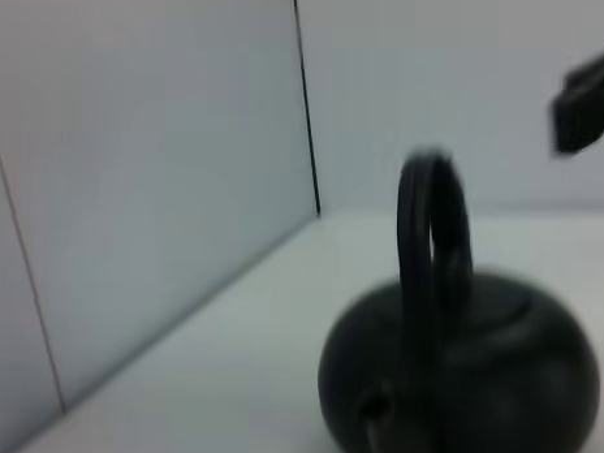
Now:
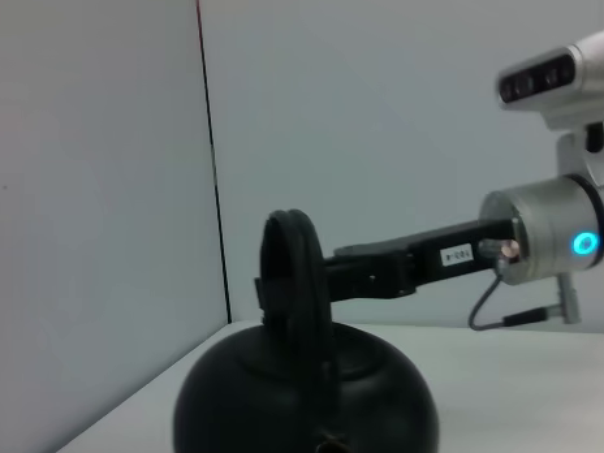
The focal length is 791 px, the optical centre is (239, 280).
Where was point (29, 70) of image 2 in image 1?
out of view
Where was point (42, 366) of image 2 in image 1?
[119, 265]
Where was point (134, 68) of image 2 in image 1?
out of view
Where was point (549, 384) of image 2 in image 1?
out of view
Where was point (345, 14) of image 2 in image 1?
out of view
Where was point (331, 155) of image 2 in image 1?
[429, 16]
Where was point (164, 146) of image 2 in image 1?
[239, 17]
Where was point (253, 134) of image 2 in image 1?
out of view
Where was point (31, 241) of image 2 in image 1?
[98, 130]
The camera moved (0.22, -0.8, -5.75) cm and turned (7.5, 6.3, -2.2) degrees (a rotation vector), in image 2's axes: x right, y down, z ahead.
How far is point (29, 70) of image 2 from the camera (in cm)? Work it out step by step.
Same point in image 1: out of view, so can't triangulate
Depth by eye ≈ 59.7 cm
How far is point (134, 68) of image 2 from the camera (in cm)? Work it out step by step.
Same point in image 1: out of view, so can't triangulate
Depth by eye ≈ 72.5 cm
